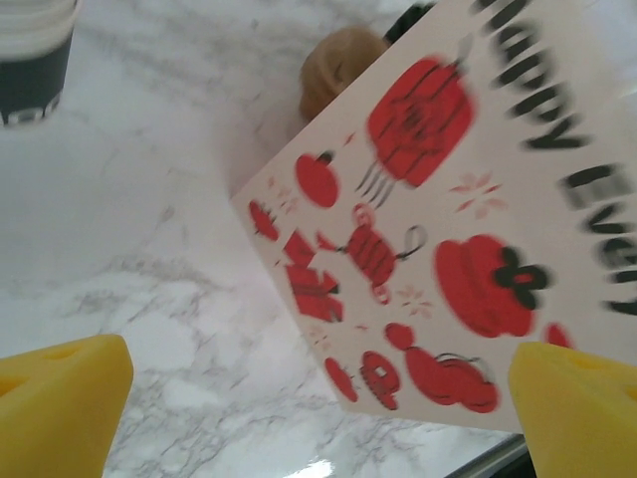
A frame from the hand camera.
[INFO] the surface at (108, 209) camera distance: 28.3 cm.
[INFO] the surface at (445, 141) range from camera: 17.5 cm.
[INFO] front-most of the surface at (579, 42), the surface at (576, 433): The surface at (576, 433).
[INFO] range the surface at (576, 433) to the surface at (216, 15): 43.1 cm.
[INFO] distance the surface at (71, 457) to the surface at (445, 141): 16.9 cm.
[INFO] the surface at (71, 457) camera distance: 7.5 cm.
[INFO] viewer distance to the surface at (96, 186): 28.2 cm.
